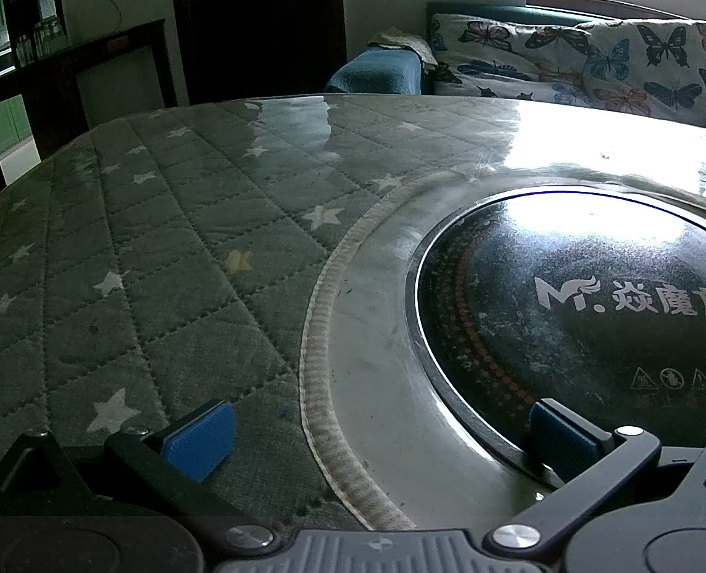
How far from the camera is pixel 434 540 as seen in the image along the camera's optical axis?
0.201 feet

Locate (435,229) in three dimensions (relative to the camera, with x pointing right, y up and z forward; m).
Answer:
(0.047, 0.033, 0.262)

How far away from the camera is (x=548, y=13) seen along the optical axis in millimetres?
1464

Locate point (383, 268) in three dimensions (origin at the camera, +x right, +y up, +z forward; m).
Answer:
(0.016, 0.009, 0.235)

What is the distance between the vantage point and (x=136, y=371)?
0.612 feet

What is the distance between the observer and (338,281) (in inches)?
8.92

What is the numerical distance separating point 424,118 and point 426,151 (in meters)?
0.088

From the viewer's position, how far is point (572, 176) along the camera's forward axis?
30.7 cm

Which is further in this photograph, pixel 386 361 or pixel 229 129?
pixel 229 129

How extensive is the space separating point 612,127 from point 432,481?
40.9cm

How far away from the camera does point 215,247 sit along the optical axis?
0.859 feet

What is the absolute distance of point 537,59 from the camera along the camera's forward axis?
143.9 cm

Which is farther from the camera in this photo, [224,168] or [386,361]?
[224,168]

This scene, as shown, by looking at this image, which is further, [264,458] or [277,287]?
[277,287]

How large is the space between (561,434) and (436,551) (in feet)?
0.246

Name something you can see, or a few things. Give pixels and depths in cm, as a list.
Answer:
- round black cooktop (615, 317): 19.2 cm
- green star-quilted cover (103, 255): 26.9 cm

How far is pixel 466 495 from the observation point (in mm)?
134

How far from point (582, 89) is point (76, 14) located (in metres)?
2.626
